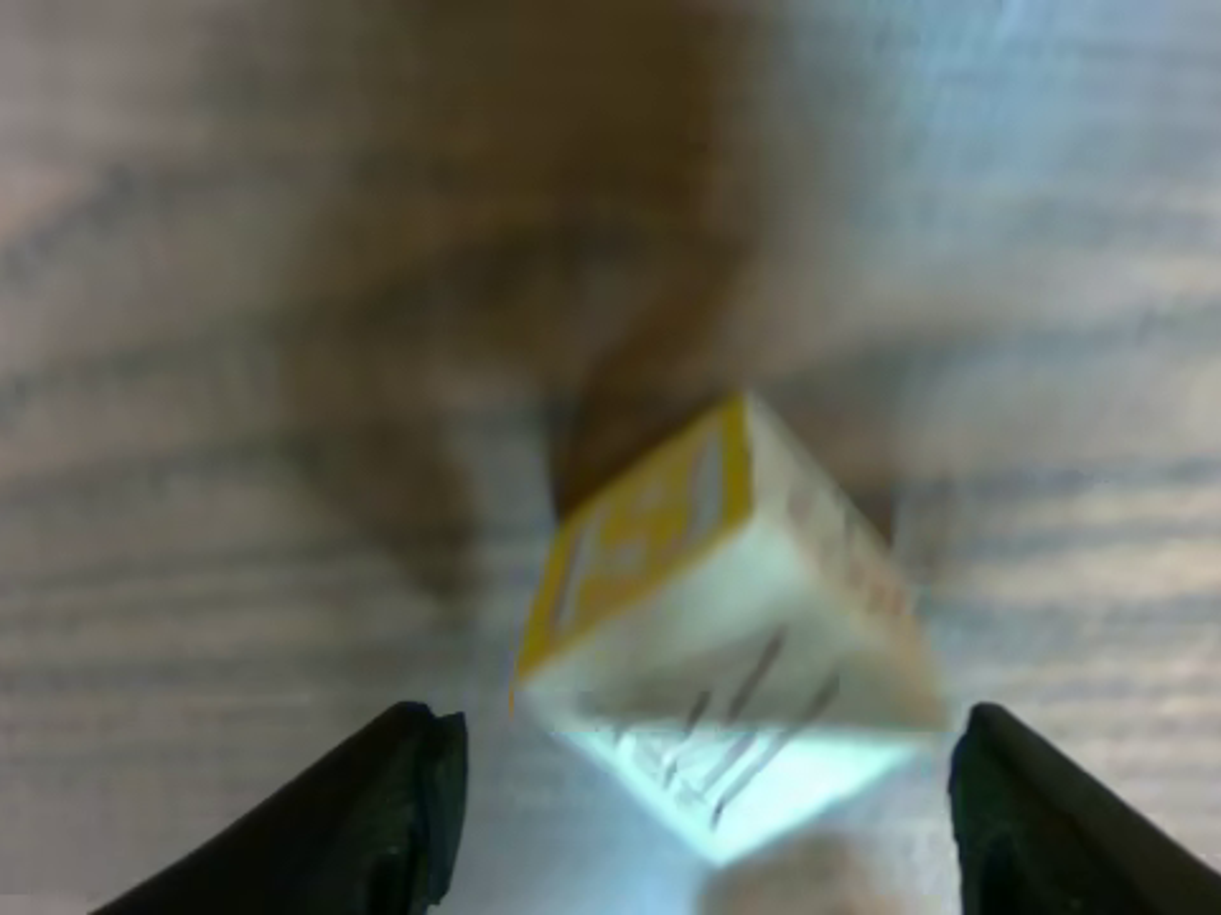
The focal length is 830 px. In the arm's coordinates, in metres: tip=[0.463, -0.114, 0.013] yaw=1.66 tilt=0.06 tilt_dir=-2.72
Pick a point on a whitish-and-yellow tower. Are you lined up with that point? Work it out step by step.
Whitish-and-yellow tower: at (728, 634)
Spot straight below the gripper: (671, 751)
Offset right in the image ≈ 0.005 m
Offset up in the image ≈ 0.027 m
Image right, in the arm's axes = (cos(yaw), sin(yaw)) = (cos(1.66), sin(1.66)) = (-0.089, 0.996)
Image up, in the arm's axes = (-sin(yaw), cos(yaw)) = (-0.996, -0.089)
Move = offset right × image right + offset up × image up = 0.005 × (-0.089, 0.996) + 0.027 × (-0.996, -0.089) = (-0.027, 0.003) m
Goal = tip + move = (0.463, -0.114) + (-0.027, 0.003) = (0.436, -0.111) m
Length of the move = √((-0.027)² + 0.003²) = 0.027 m
Lined up (within 0.02 m)? 0.027 ≥ 0.02, so no
